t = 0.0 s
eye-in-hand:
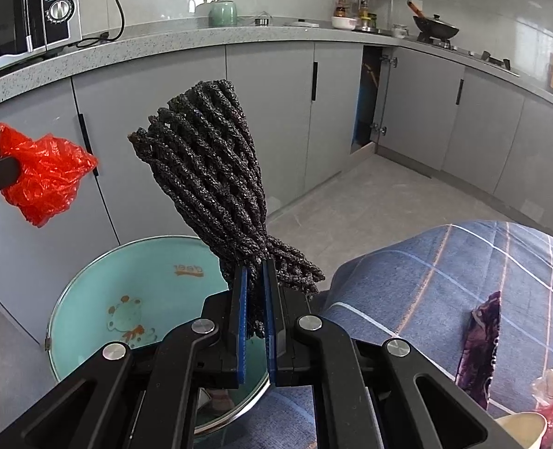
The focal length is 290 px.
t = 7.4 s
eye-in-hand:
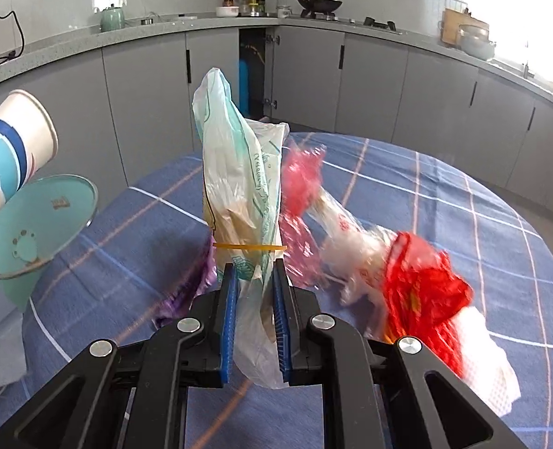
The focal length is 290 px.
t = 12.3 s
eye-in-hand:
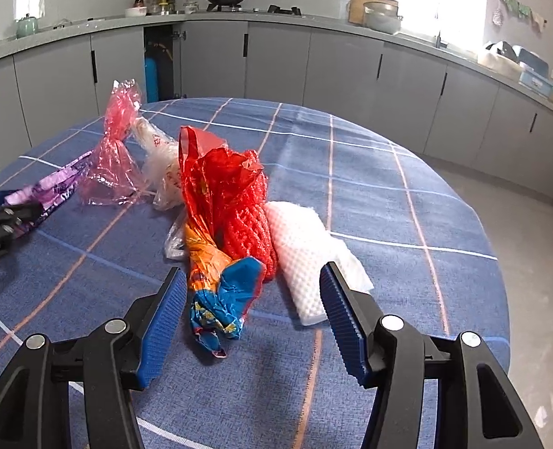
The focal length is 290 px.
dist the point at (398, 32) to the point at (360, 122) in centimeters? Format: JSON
{"result_cm": 72.5}
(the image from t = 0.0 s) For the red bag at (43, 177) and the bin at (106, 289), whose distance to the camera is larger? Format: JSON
{"result": "bin"}
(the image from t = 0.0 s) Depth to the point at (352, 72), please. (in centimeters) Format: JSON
{"result_cm": 111.6}
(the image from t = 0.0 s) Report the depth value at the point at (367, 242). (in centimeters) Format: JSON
{"result_cm": 118.6}
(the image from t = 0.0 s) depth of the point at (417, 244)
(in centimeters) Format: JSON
{"result_cm": 28.5}
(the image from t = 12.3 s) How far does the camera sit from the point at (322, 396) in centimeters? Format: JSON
{"result_cm": 13.3}
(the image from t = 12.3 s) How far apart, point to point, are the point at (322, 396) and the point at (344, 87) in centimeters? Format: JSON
{"result_cm": 172.8}
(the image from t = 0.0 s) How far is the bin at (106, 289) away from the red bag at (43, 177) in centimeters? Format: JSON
{"result_cm": 19.4}
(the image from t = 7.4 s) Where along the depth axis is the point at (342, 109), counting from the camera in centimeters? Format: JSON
{"result_cm": 166.2}
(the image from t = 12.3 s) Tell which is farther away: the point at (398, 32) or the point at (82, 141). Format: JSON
{"result": "point at (398, 32)"}
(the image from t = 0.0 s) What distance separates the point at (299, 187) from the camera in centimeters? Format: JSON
{"result_cm": 124.5}
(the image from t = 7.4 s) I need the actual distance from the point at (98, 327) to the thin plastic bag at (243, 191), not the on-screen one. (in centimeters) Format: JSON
{"result_cm": 15.8}
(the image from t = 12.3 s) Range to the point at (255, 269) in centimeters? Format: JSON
{"result_cm": 15.2}
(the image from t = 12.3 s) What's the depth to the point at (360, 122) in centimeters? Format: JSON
{"result_cm": 167.1}
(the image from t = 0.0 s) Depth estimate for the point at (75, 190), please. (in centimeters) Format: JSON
{"result_cm": 14.8}
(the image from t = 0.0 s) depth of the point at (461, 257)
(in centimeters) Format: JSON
{"result_cm": 26.9}
